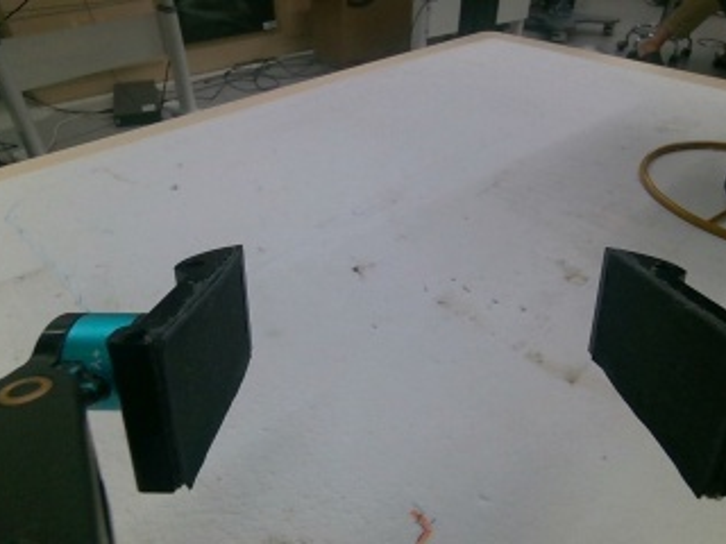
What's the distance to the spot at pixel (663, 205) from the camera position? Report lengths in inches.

12.6 in.

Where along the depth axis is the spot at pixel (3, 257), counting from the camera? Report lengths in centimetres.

27.7 cm.

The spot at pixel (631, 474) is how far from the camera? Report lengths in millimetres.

173 mm.

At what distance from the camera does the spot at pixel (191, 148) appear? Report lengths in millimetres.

391 mm.

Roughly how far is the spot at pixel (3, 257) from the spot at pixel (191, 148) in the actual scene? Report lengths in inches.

6.2 in.

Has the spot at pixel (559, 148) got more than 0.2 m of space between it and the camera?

Yep.

